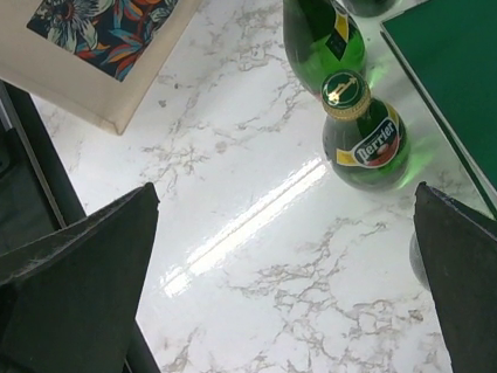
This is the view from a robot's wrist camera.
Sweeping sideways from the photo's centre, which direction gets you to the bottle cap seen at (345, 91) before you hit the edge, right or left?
right

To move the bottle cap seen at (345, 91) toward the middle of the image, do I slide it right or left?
left

